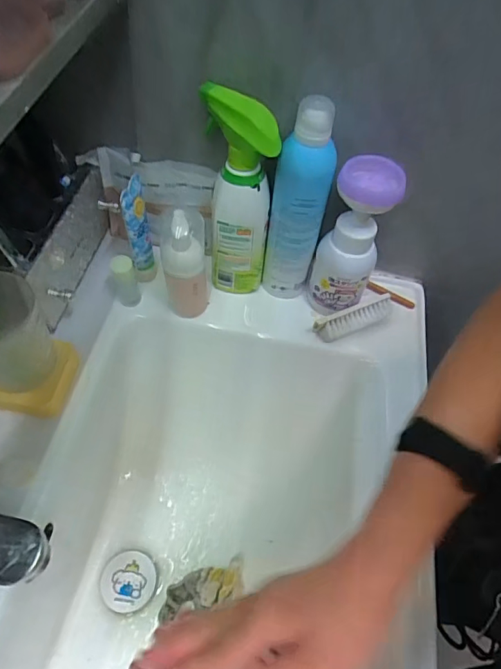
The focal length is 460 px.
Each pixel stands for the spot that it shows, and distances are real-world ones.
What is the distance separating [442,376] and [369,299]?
27.9 centimetres

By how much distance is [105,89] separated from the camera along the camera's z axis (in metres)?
0.473

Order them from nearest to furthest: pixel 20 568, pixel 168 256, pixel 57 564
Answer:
pixel 20 568
pixel 168 256
pixel 57 564

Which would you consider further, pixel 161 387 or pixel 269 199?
pixel 161 387

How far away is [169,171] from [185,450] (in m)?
0.351

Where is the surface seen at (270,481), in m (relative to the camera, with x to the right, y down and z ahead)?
(0.026, 0.190, 0.592)

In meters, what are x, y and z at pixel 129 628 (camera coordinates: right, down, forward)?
(-0.139, 0.335, 0.520)

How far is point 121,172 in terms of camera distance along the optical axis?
540 mm

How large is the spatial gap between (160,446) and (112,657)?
0.234 metres

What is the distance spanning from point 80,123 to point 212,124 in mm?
154

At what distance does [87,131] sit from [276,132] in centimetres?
22.6

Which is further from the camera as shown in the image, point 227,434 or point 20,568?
point 227,434

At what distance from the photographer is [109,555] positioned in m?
0.555

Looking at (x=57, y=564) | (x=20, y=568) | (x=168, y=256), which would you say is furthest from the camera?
(x=57, y=564)

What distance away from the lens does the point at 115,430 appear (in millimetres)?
598

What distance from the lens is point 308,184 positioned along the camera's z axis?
0.446 metres

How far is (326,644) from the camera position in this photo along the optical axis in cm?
28.1

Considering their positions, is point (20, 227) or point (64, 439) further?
point (64, 439)

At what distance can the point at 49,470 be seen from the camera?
1.861 ft

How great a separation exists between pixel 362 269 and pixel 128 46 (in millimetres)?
322

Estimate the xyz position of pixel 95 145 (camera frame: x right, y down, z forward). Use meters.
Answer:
(-0.178, -0.217, 0.524)

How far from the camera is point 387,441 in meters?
0.568

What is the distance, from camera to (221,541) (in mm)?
566
